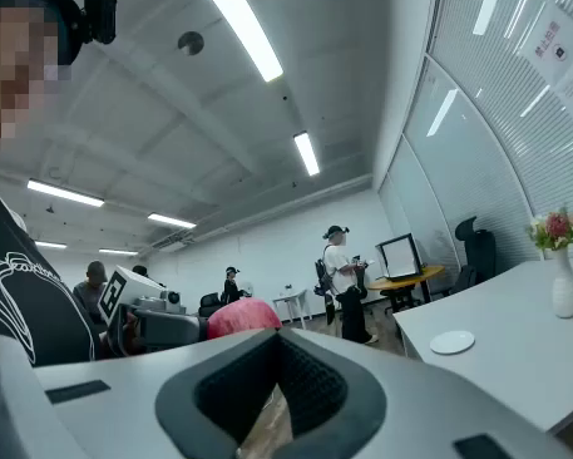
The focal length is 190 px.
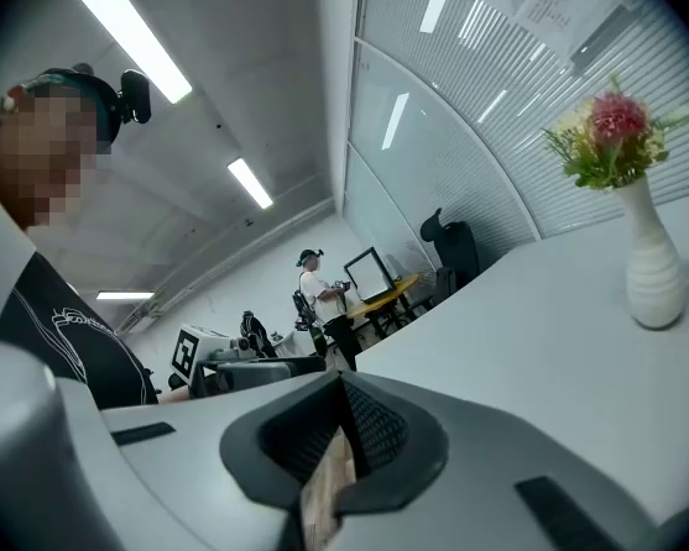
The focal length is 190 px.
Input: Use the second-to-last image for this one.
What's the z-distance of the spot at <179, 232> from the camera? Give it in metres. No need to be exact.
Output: Roughly 5.2 meters.
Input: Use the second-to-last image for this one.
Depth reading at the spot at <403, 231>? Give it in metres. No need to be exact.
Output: It's roughly 3.2 meters from the lens.
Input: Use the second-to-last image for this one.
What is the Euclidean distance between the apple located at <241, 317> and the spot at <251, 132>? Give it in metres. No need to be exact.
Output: 3.8 meters
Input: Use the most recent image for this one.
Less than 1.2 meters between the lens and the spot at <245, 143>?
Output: no
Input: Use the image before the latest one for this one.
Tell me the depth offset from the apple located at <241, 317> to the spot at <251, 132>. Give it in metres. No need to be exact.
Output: It's 3.2 meters farther away.
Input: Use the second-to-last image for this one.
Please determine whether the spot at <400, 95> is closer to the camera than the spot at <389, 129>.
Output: yes
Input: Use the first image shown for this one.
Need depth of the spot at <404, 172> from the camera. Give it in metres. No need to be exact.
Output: Looks like 2.5 meters.
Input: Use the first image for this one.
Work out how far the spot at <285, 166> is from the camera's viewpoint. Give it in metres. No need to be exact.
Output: Around 4.6 meters.
